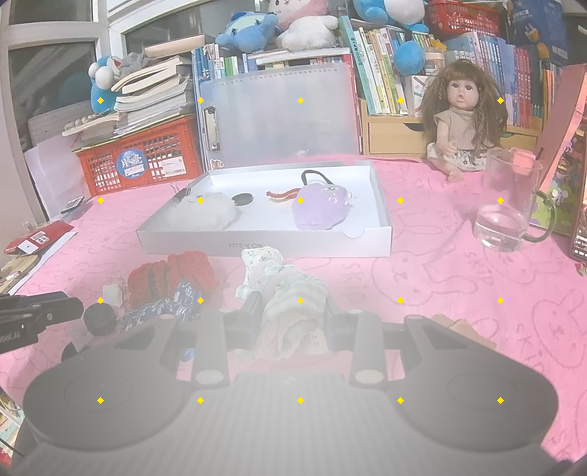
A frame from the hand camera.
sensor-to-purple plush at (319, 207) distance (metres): 0.306
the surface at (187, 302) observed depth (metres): 0.175
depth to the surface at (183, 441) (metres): 0.035
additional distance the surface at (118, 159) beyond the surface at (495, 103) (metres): 0.216
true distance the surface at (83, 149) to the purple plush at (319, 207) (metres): 0.651
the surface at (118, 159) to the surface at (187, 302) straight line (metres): 0.608
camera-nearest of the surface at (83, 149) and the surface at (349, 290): surface at (349, 290)
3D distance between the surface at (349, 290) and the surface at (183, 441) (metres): 0.210
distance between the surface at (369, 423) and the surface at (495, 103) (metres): 0.586
